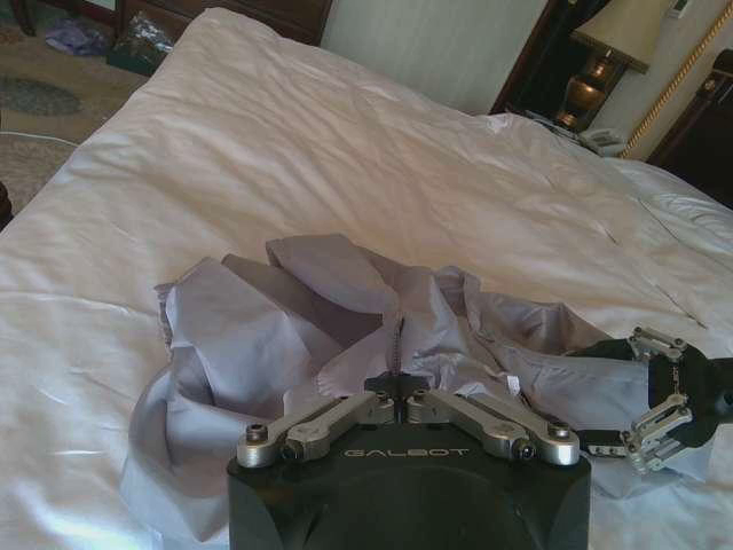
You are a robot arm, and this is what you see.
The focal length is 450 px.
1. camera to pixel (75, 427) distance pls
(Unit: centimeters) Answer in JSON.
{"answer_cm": 27.2}
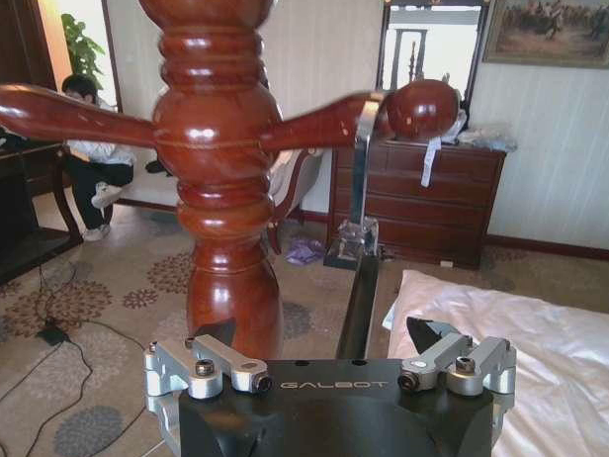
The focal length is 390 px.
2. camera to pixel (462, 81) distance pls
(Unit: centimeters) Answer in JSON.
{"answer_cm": 287.1}
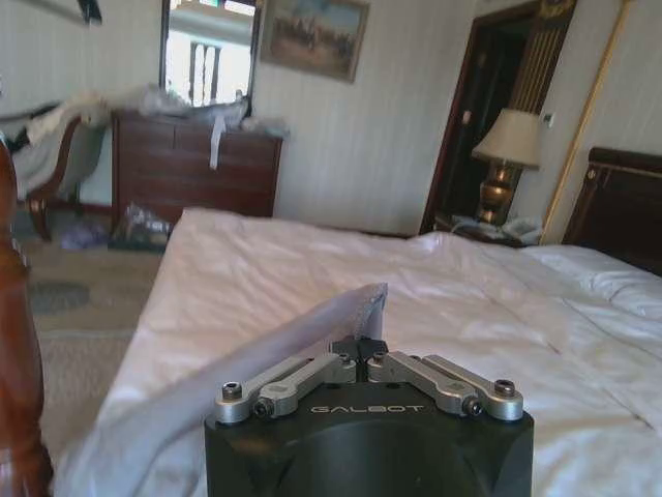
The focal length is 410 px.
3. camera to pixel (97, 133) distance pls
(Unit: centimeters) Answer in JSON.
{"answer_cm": 285.7}
